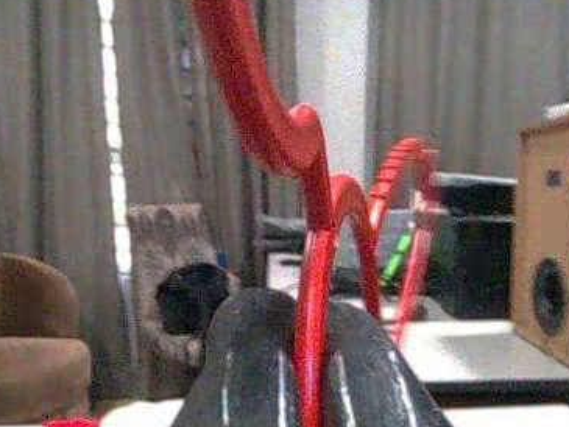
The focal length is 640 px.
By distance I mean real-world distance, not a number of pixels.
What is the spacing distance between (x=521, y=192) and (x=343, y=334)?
1102 millimetres

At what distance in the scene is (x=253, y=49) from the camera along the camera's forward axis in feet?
0.203

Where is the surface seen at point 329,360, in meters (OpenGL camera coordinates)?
(0.005, -0.018, -0.076)

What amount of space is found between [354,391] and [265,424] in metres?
0.011

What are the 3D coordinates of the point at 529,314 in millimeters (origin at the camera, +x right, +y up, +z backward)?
(400, -166, -1050)

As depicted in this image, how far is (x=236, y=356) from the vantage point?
72mm

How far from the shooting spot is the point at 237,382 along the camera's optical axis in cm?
6.8

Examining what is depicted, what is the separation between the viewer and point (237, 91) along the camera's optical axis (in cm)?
6.3

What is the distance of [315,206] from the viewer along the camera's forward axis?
0.093 m

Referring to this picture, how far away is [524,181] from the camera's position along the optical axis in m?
1.097

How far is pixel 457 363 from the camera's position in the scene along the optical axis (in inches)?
37.21

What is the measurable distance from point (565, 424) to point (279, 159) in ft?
2.401

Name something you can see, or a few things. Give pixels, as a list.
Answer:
- red hanger (257, 81)

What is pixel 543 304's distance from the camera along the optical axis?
101.5 centimetres
